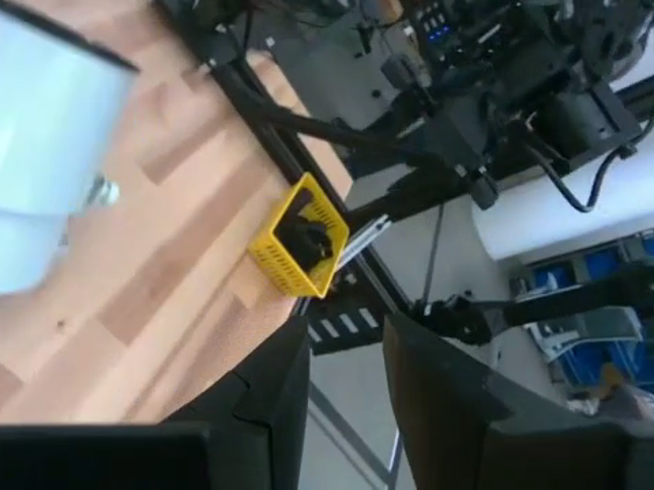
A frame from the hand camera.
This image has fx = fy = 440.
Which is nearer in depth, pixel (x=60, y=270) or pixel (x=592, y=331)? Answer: Of pixel (x=60, y=270) and pixel (x=592, y=331), the lower depth value goes to pixel (x=60, y=270).
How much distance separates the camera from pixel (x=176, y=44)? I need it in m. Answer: The z-distance from the camera to pixel (x=176, y=44) is 0.577 metres.
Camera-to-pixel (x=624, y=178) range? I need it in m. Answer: Pixel (x=624, y=178) sits 4.130 metres from the camera.
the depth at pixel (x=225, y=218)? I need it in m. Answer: The camera's distance to pixel (x=225, y=218) comes out to 0.547 metres.
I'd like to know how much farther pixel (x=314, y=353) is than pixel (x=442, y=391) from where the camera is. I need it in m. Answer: Relative to pixel (x=442, y=391), pixel (x=314, y=353) is further back by 0.812 metres.
